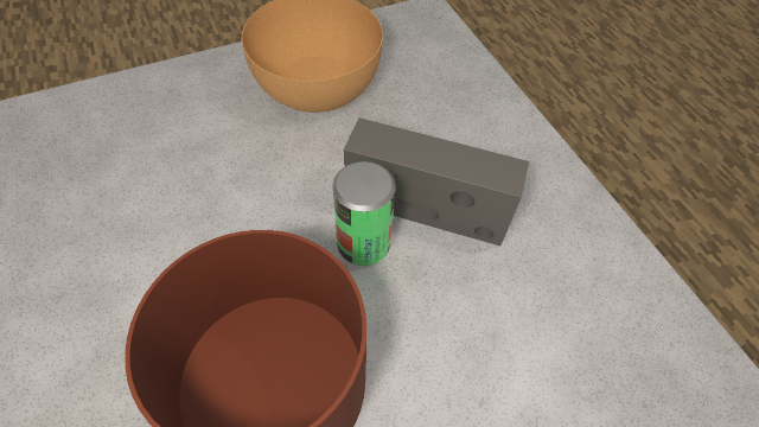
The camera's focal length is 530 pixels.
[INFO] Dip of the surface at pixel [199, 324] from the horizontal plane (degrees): 90 degrees
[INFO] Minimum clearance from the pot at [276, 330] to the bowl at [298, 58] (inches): 10.1 inches
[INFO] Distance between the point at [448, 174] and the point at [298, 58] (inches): 15.0 inches
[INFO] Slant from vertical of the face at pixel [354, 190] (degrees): 90 degrees
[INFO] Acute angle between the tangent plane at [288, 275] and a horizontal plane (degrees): 90 degrees
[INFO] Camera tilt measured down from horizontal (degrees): 55 degrees
